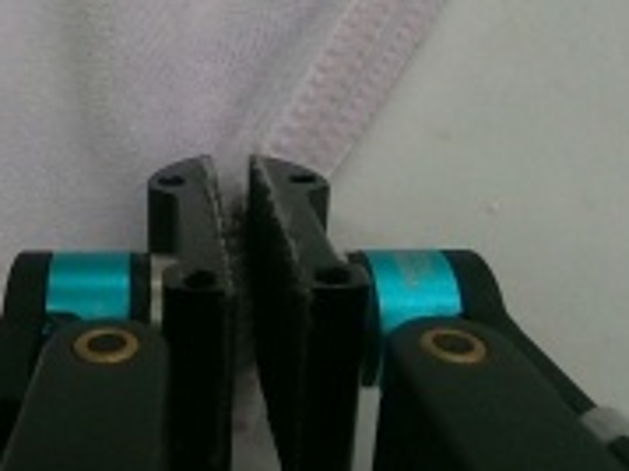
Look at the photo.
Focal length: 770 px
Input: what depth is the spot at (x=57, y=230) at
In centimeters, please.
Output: About 12 cm.
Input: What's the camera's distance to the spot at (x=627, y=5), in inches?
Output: About 6 in.
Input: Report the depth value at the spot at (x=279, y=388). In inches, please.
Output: About 3 in.
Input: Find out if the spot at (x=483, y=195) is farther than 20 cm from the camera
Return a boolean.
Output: False
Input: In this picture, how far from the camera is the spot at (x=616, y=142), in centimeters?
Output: About 13 cm.
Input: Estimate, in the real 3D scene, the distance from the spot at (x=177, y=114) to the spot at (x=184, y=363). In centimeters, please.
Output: About 6 cm.
